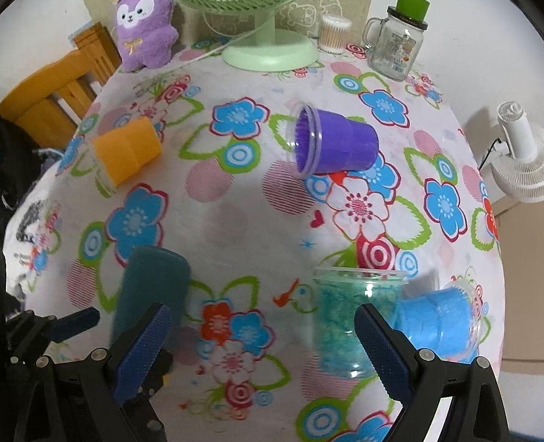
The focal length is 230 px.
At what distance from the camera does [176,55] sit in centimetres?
35.9

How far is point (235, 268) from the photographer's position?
0.208 m

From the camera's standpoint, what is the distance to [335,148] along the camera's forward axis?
0.191m

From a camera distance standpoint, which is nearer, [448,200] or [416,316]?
[416,316]

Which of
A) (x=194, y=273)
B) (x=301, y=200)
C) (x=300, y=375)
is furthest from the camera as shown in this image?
(x=301, y=200)

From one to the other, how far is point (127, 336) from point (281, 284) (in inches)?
5.80

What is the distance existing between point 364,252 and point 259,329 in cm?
12.4

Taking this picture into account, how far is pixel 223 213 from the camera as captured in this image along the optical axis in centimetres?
22.7

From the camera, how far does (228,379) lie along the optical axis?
0.555 ft

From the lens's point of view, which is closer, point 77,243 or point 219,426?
point 219,426

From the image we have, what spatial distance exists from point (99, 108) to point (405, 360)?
522 millimetres

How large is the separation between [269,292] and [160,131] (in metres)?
0.252

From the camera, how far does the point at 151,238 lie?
0.715ft

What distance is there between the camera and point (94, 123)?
294 mm

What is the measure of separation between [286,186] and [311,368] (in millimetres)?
180

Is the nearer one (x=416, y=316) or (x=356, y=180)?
(x=416, y=316)

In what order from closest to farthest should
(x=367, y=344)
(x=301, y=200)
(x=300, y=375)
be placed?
1. (x=367, y=344)
2. (x=300, y=375)
3. (x=301, y=200)

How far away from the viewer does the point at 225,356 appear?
0.178 meters

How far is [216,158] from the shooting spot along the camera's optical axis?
0.252 meters

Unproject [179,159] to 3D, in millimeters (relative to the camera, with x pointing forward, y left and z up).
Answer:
(254, 110, 76)

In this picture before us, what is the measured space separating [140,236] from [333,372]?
0.738ft

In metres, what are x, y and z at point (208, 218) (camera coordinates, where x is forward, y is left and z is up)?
(0.225, 0.063, 0.003)

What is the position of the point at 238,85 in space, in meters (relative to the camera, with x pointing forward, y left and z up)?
(0.305, 0.047, 0.207)
